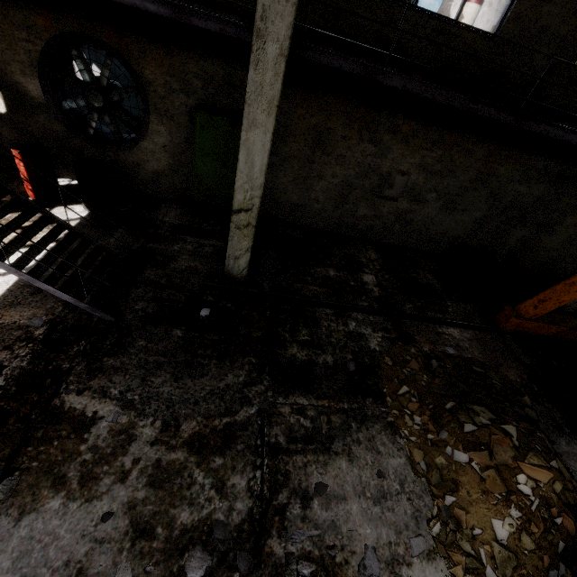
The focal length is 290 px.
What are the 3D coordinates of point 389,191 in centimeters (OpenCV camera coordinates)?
(282, -270, 803)

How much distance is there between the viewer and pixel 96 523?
288 centimetres

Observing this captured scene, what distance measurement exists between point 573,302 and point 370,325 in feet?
17.1

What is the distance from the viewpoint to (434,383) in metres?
5.06

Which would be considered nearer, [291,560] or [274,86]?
[291,560]

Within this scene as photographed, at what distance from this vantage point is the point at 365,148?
7.29 m

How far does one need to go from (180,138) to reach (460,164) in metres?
7.19

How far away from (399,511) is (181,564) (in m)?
2.55

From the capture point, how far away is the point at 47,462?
10.3 feet

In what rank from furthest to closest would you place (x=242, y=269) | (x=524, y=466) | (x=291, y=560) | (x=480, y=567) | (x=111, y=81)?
(x=111, y=81) → (x=242, y=269) → (x=524, y=466) → (x=480, y=567) → (x=291, y=560)

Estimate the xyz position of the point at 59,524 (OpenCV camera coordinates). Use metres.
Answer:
(-2.23, 2.30, 2.81)

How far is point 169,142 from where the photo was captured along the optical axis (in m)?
7.05

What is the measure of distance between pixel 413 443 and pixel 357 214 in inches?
241

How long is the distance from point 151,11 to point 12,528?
240 inches

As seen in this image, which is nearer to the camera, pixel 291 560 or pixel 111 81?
pixel 291 560

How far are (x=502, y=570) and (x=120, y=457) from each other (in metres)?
4.57

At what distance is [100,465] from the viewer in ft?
10.6

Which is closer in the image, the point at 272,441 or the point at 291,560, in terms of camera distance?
the point at 291,560

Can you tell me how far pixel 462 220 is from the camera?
873 centimetres

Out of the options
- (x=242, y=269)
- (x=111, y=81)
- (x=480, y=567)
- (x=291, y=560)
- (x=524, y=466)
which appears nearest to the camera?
(x=291, y=560)

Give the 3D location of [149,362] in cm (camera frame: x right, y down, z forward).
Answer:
(-206, 110, 427)

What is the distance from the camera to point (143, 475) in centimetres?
325

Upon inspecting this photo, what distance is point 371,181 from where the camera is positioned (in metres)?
7.85
